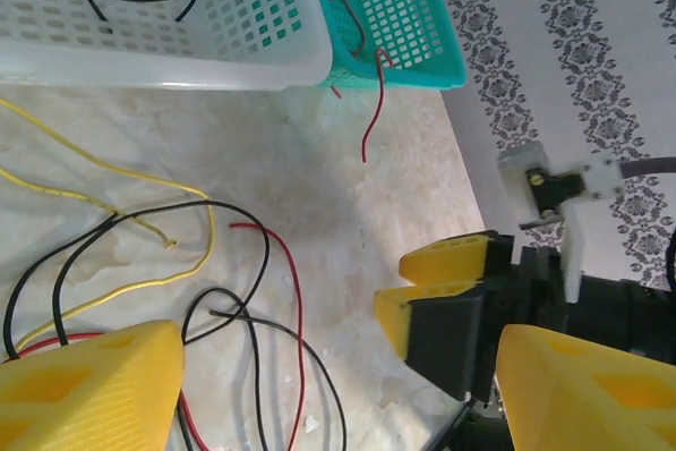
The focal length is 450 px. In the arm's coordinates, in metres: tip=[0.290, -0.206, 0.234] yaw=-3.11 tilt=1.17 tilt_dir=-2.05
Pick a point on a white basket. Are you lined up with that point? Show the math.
White basket: pixel (251, 34)
Going straight down, the gripper lands at: (11, 380)
Gap right in the picture ≈ 0.074 m
Gap up in the picture ≈ 0.251 m
Picture right, in the arm's axes = (cos(yaw), sin(yaw)) = (cos(-3.11), sin(-3.11)) = (-1.000, -0.032)
Picture up, in the arm's axes = (-sin(yaw), cos(yaw)) = (0.032, -1.000)
Move = gap right · picture right + gap up · picture up = 0.074 · (-1.000, -0.032) + 0.251 · (0.032, -1.000) = (-0.066, -0.253) m
Goal = tip + move = (0.290, -0.206) + (-0.066, -0.253) = (0.224, -0.459) m
Distance to move = √((-0.066)² + (-0.253)²) = 0.261 m
Lined up (within 0.02 m)? 0.261 ≥ 0.02, so no
